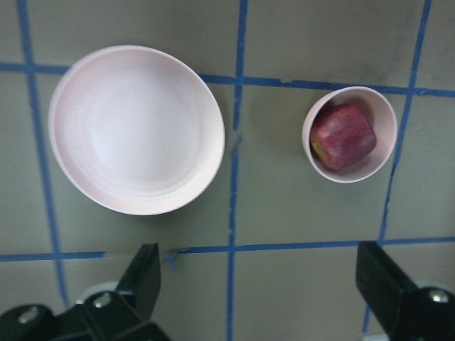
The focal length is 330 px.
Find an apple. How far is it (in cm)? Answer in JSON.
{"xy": [342, 134], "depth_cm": 38.4}
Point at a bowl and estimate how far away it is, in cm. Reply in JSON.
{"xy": [373, 104], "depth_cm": 40.4}
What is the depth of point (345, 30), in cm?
38.4
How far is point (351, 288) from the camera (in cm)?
52.6
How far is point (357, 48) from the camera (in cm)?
39.5
